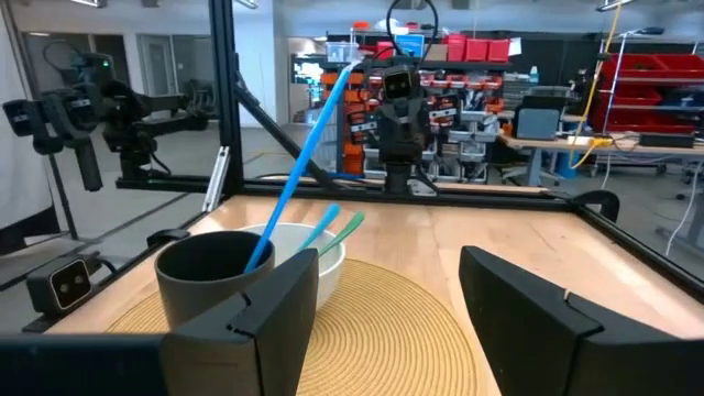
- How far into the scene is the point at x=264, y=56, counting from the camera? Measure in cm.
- 494.4 cm
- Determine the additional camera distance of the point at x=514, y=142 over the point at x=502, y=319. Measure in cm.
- 206.5 cm
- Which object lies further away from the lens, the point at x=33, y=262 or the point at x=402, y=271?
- the point at x=33, y=262
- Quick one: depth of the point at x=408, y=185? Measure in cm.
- 77.2 cm
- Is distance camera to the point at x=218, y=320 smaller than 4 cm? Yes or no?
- no
